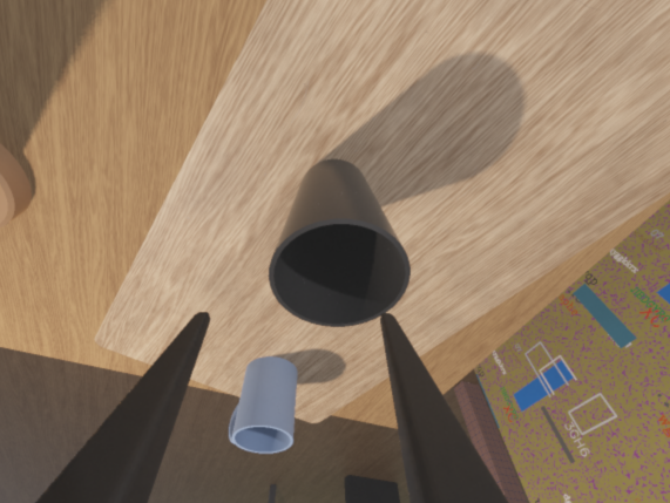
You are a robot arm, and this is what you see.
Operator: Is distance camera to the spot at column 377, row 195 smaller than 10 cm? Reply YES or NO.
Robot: NO
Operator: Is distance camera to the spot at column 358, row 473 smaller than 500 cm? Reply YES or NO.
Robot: YES
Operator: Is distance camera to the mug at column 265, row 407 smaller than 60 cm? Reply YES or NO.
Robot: YES
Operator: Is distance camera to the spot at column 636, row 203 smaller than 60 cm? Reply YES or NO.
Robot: YES
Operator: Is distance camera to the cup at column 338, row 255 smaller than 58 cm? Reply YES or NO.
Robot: YES
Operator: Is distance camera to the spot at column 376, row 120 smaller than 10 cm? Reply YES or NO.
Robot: NO
